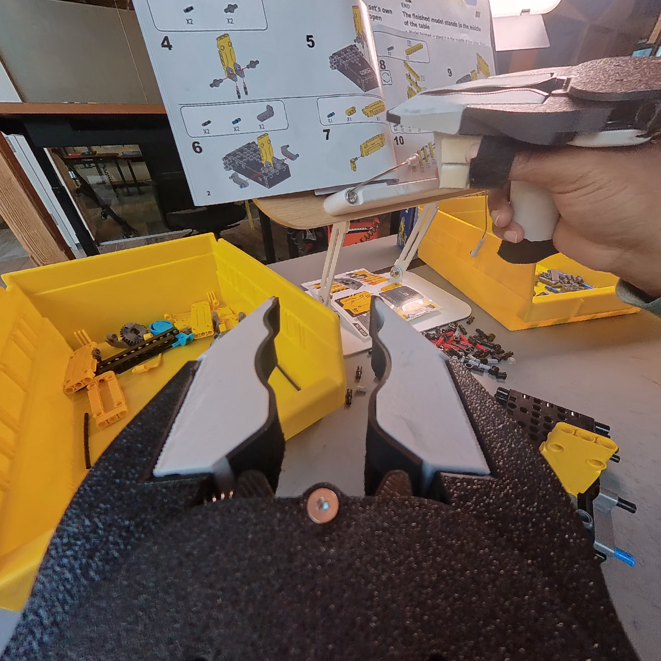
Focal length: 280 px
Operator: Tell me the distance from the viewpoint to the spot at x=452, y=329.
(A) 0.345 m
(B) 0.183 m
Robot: (A)
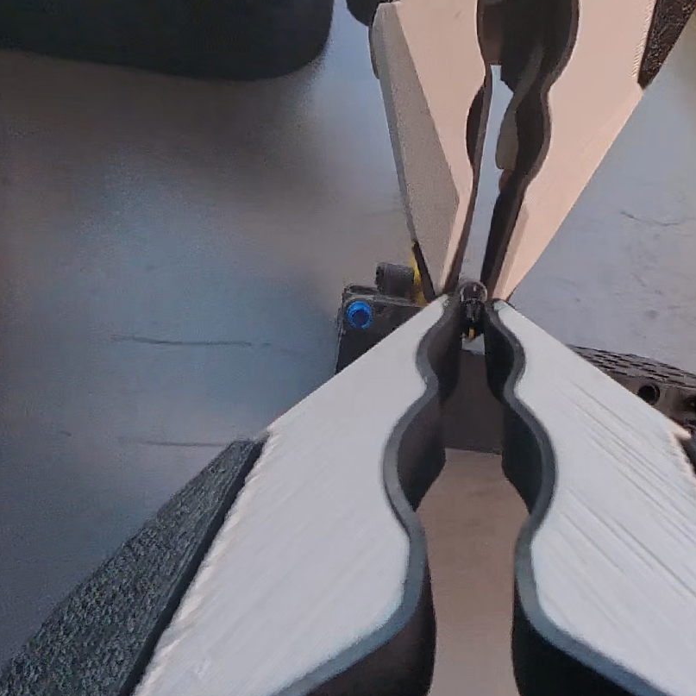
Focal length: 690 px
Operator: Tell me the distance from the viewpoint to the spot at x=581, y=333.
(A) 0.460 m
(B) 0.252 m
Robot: (B)
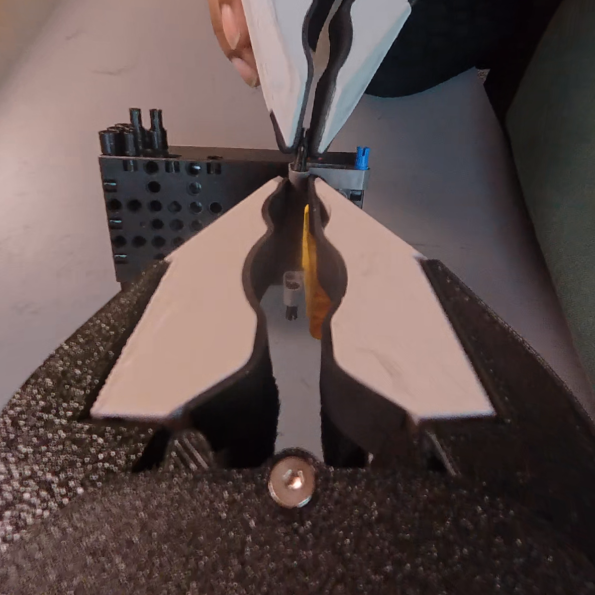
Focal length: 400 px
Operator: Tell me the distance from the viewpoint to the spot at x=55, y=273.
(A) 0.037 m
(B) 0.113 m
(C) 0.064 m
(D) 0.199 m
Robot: (D)
